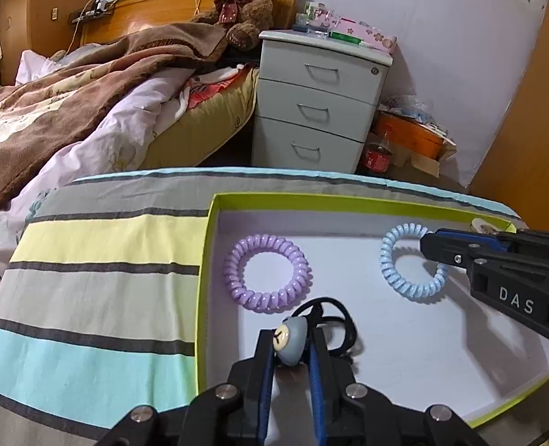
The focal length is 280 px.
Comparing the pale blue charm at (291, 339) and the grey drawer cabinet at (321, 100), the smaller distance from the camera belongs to the pale blue charm.
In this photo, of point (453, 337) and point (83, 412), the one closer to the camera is point (83, 412).
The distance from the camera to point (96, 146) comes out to 38.1 cm.
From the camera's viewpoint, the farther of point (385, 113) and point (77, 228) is point (385, 113).
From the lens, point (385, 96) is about 111.4 cm away.
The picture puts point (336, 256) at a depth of 18.3 cm.
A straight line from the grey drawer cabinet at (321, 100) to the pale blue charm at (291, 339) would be 85.1 cm long.
